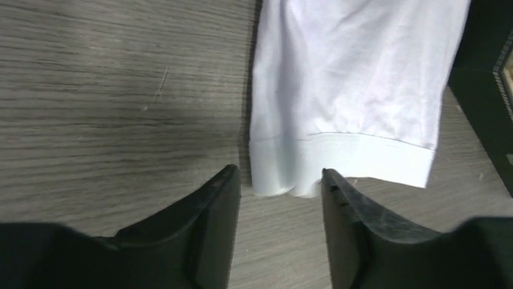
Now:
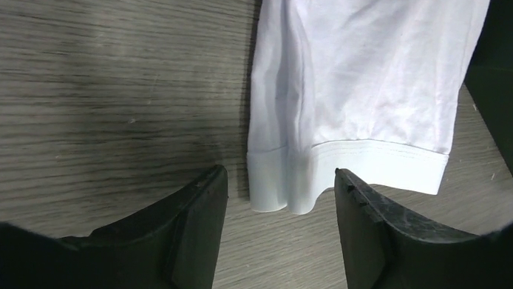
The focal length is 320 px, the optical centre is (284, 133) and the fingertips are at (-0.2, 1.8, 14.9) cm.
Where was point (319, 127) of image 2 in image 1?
[314, 120]
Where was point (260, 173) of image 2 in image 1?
[262, 160]
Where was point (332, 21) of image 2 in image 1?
[324, 25]
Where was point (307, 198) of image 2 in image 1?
[306, 182]
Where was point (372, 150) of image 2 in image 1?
[362, 144]
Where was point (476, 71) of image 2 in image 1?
[458, 73]
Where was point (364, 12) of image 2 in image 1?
[353, 17]
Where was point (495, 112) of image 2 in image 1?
[478, 112]
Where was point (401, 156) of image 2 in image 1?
[389, 150]
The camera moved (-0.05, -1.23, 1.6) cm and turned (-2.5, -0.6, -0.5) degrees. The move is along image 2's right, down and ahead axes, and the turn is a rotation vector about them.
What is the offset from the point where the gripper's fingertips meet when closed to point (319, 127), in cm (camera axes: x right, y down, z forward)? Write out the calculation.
In image 1: (314, 120)
Lens distortion: small
With the camera's turn undone = (314, 120) rotated by (2.5, 0.6, 0.5) degrees = (318, 106)
Parallax in y = 106 - 127 = -21 px
Pixels from centre = 106 - 133 = -27 px
Depth = (focal length · move down - pixels from centre · move ahead) / parallax = (320 · (-1.23) - (-27) · 1.6) / (-21) = (-393.6 - (-43.2)) / (-21) = -350.4 / (-21) = 16.7 cm
Right of the camera = (x - centre x) · depth / focal length = (319 - 284) · 16.7 / 320 = 1.8 cm
Down from the camera = (y - centre y) · depth / focal length = (127 - 133) · 16.7 / 320 = -0.3 cm
Offset = (right, down, depth) - fingertips = (1.8, -0.3, 16.7) - (-0.2, 1.8, 14.9) = (2.0, -2.1, 1.8) cm
If I closed now, would that point be between the fingertips? no
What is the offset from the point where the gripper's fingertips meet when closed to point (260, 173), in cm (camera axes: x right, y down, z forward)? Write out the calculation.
In image 1: (262, 160)
Lens distortion: small
With the camera's turn undone = (262, 160) rotated by (2.5, 0.6, 0.5) degrees = (265, 146)
Parallax in y = 146 - 173 = -27 px
Pixels from centre = 146 - 133 = 13 px
Depth = (focal length · move down - pixels from centre · move ahead) / parallax = (320 · (-1.23) - 13 · 1.6) / (-27) = (-393.6 - 20.8) / (-27) = -414.4 / (-27) = 15.3 cm
Right of the camera = (x - centre x) · depth / focal length = (260 - 284) · 15.3 / 320 = -1.1 cm
Down from the camera = (y - centre y) · depth / focal length = (173 - 133) · 15.3 / 320 = 1.9 cm
Offset = (right, down, depth) - fingertips = (-1.1, 1.9, 15.3) - (-0.2, 1.8, 14.9) = (-0.9, 0.1, 0.4) cm
If I closed now, would that point be between the fingertips? yes
